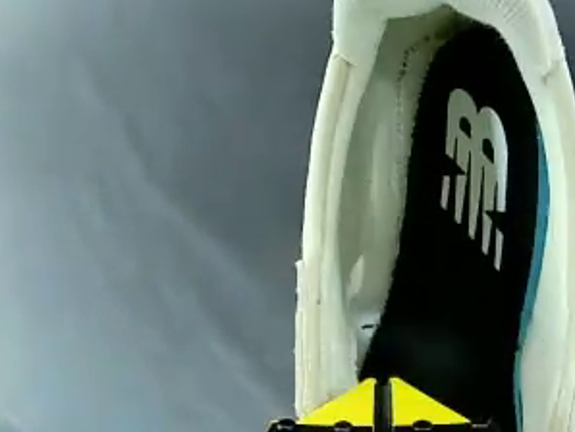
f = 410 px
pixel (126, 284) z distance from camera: 10in
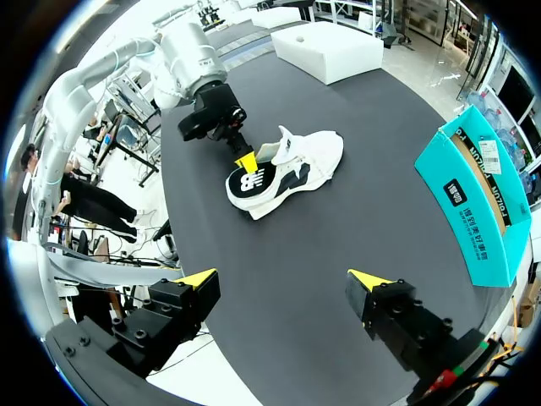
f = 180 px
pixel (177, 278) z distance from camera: 32in
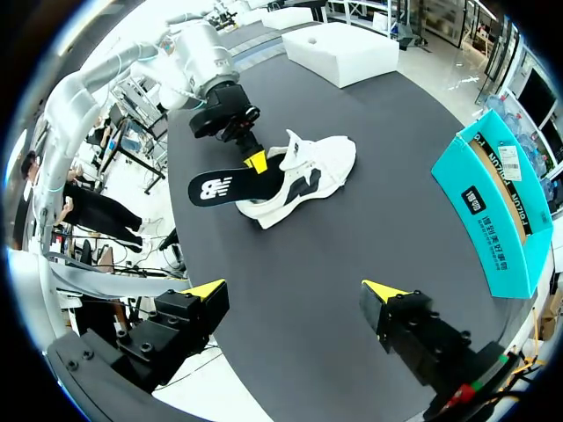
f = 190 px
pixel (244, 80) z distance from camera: 25in
